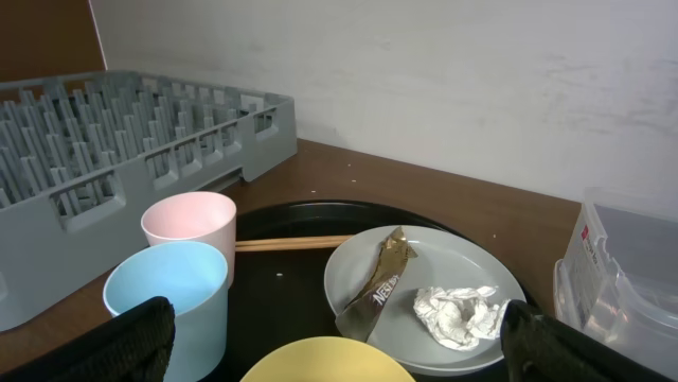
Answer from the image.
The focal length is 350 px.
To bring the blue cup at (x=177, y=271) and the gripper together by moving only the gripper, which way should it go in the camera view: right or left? Left
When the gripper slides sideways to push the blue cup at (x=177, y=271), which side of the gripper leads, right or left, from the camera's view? Left
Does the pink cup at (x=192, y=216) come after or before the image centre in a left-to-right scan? Before
